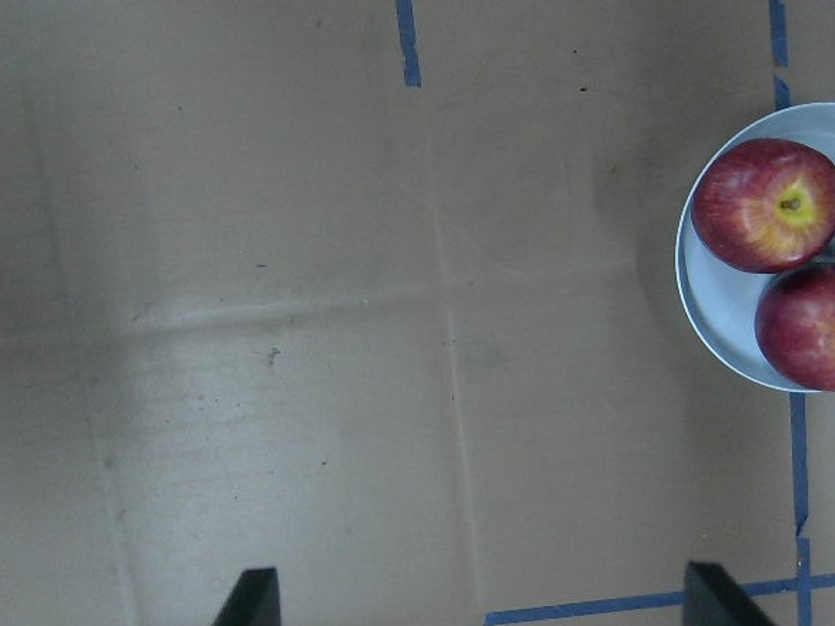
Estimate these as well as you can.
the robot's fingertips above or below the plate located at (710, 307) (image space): Below
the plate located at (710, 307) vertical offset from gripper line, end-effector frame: Up: 55 millimetres
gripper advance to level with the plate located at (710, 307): 284 millimetres
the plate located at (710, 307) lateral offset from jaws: Right: 174 millimetres
